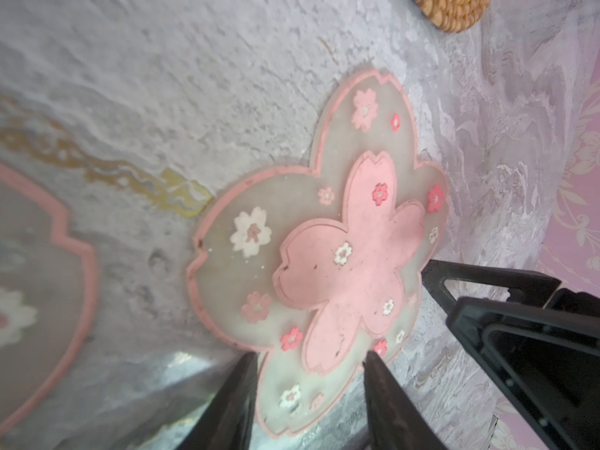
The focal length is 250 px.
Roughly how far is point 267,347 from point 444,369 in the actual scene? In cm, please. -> 22.4 centimeters
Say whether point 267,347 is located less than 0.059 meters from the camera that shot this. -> no
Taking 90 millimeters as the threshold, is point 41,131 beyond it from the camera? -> no
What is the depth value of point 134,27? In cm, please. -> 5.7 centimeters
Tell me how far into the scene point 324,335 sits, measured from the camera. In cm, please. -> 11.9 centimeters
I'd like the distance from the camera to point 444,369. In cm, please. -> 24.0 centimeters
